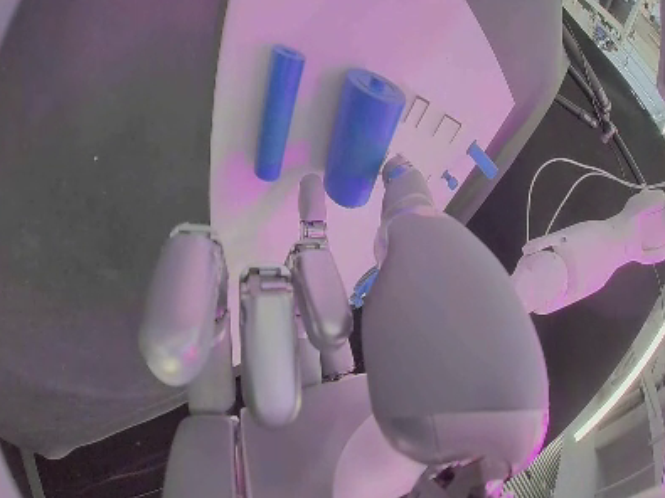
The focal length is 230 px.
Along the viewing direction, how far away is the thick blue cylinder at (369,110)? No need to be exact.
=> 10 cm
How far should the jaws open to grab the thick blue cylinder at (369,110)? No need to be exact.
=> 3 cm
